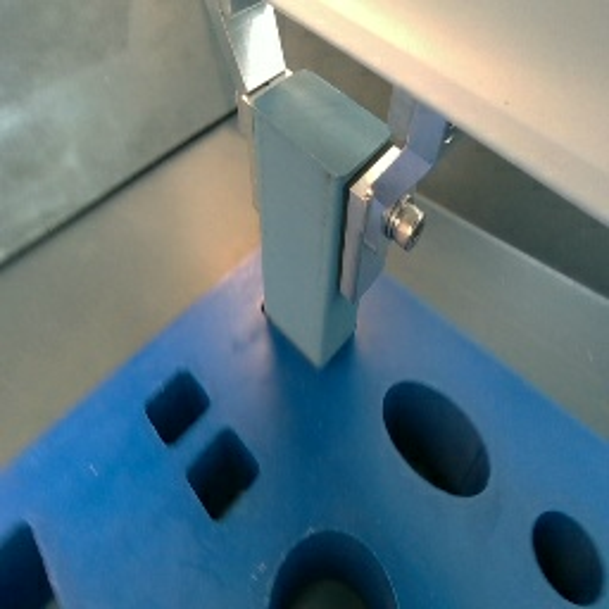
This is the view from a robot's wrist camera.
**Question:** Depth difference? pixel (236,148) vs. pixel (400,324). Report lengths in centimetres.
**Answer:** roughly 18.2 cm

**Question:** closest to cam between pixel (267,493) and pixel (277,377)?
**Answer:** pixel (267,493)

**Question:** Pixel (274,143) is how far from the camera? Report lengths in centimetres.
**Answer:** roughly 12.0 cm

